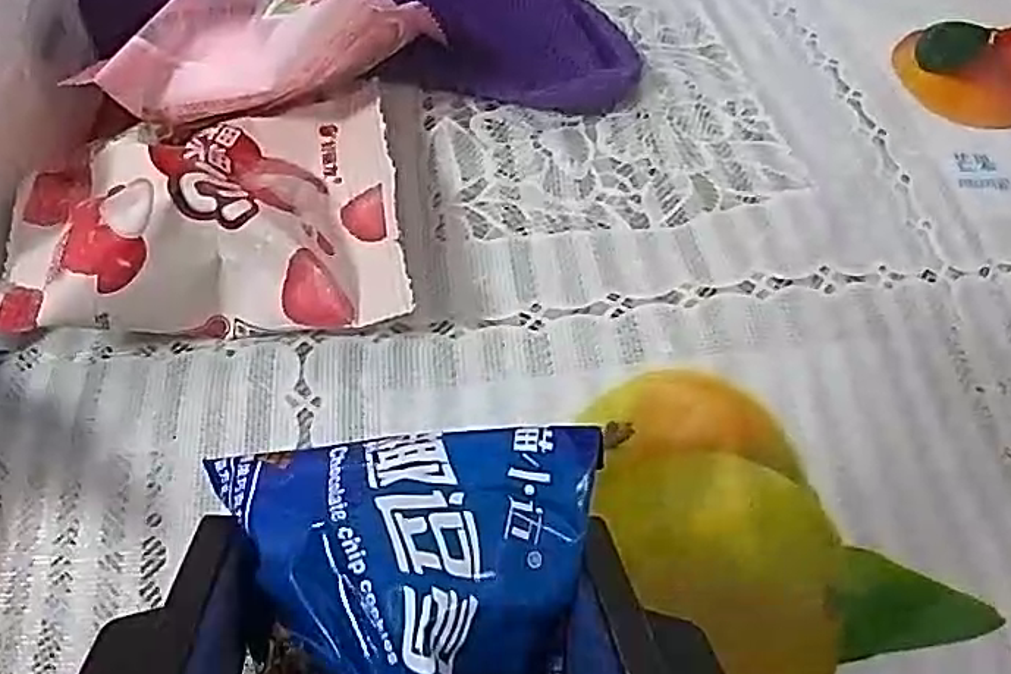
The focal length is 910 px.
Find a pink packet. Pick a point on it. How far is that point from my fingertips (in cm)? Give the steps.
Where the fingertips would meet: pixel (411, 561), depth ≈ 12.9 cm
Pink packet: pixel (254, 41), depth ≈ 17.1 cm
Ahead = object depth - fingertip depth = 17.1 - 12.9 = 4.2 cm
Right of the fingertips ≈ -3.1 cm
Down from the fingertips ≈ -9.0 cm
Distance = √(ahead² + right² + down²) = √(4.2² + (-3.1)² + (-9.0)²) = 10.4 cm
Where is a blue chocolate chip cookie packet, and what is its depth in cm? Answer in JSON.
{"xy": [438, 592], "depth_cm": 9.9}
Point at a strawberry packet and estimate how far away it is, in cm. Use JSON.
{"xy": [225, 225], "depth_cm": 14.8}
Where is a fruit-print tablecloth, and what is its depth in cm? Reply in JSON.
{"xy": [900, 342], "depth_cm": 14.5}
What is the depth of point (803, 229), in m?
0.164
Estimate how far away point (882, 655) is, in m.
0.109
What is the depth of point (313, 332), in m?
0.159
